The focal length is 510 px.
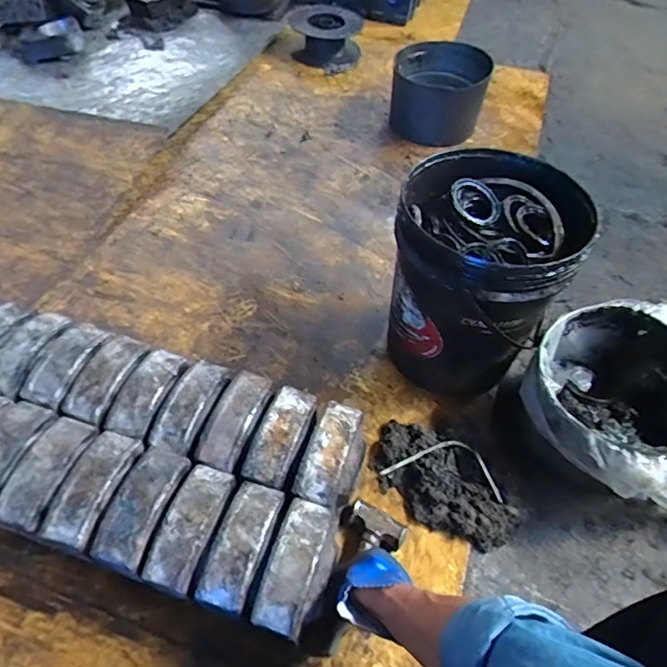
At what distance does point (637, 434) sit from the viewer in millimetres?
948

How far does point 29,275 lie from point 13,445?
62.4cm

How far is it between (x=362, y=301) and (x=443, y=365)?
1.045 feet

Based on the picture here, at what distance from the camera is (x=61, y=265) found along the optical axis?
4.116 ft

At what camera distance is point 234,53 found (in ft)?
6.904

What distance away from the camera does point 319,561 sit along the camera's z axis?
678 mm

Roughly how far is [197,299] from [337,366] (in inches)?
14.89

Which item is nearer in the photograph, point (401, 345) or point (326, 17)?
point (401, 345)

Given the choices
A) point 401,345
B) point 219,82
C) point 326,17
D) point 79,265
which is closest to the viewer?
point 401,345

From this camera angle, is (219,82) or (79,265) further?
(219,82)

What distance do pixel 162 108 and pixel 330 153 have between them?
0.584m

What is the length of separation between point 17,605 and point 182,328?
1.922ft

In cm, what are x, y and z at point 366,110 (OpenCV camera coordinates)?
(13.3, -89.3, 204.5)

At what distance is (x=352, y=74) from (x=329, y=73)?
0.508 feet

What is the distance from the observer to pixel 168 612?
2.629 feet

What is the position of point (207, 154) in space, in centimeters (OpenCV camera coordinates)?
(-39.4, -55.9, 159.5)

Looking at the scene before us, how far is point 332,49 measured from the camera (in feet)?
7.381

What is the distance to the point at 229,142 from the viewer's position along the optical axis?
65.24 inches

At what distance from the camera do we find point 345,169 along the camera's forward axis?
1.674 meters

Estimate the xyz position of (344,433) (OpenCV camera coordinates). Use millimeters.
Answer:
(17, 156, 791)

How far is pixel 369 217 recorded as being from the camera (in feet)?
4.977

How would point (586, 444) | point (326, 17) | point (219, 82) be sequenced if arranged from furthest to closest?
point (326, 17)
point (219, 82)
point (586, 444)

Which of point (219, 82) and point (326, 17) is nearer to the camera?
point (219, 82)
